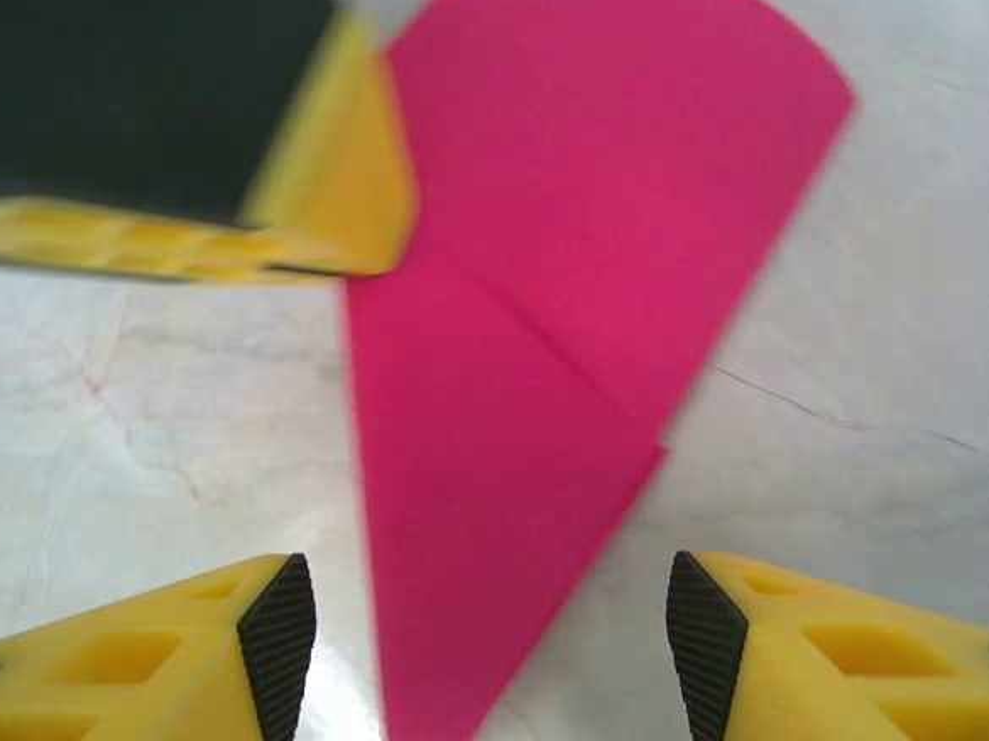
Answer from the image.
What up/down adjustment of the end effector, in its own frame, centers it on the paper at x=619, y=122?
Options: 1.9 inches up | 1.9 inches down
1.9 inches up
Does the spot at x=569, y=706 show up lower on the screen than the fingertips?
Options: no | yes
yes
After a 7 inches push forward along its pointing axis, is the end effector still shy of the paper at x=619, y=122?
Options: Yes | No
No
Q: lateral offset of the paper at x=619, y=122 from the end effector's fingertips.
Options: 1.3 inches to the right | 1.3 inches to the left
1.3 inches to the right
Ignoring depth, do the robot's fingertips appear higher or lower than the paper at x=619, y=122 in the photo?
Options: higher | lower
lower
